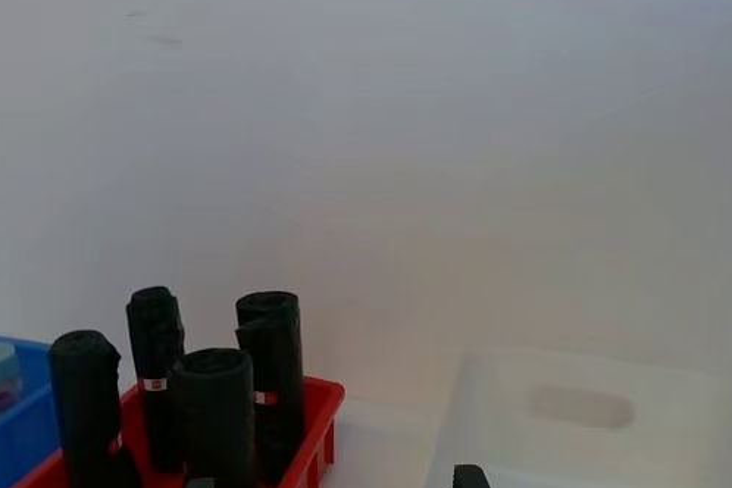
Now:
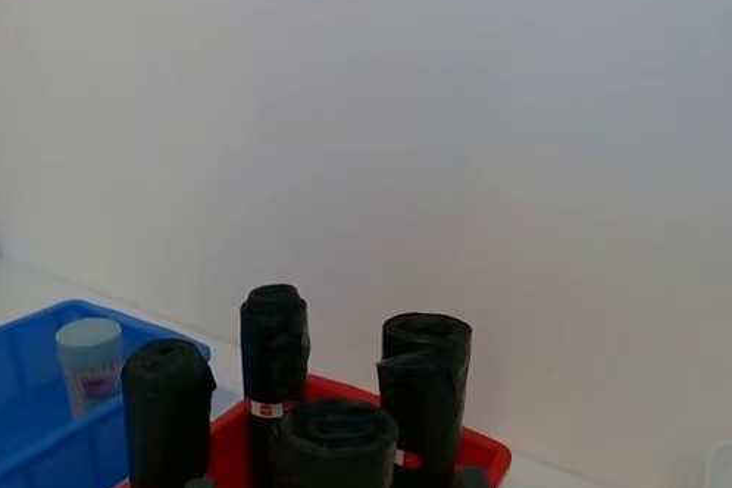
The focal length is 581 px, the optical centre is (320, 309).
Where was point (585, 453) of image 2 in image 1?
[403, 388]
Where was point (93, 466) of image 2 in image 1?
[12, 459]
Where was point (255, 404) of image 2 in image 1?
[147, 382]
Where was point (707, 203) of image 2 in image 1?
[446, 196]
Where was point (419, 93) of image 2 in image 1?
[243, 132]
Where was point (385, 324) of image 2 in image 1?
[237, 303]
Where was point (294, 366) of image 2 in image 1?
[174, 347]
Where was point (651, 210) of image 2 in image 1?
[414, 205]
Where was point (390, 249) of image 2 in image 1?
[237, 254]
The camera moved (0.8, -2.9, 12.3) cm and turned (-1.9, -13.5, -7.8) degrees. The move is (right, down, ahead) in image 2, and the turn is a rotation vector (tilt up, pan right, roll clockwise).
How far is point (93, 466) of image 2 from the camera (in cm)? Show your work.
Same point in image 1: (12, 459)
Lens distortion: small
Corrected for the turn = (12, 459) rotated by (1.9, 13.5, 7.8) degrees = (158, 396)
Parallax in y = 396 - 466 = -70 px
Pixels from centre = 396 - 309 = 87 px
Depth = (focal length * move down - pixels from centre * move ahead) / parallax = (581 * (-2.9) - 87 * 12.3) / (-70) = (-1684.9 - 1070.1) / (-70) = -2755 / (-70) = 39.4 cm
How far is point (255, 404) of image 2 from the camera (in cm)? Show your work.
Same point in image 1: (147, 382)
Lens distortion: small
Corrected for the turn = (147, 382) rotated by (1.9, 13.5, 7.8) degrees = (282, 346)
Parallax in y = 346 - 404 = -58 px
Pixels from centre = 346 - 309 = 37 px
Depth = (focal length * move down - pixels from centre * move ahead) / parallax = (581 * (-2.9) - 37 * 12.3) / (-58) = (-1684.9 - 455.1) / (-58) = -2140 / (-58) = 36.9 cm
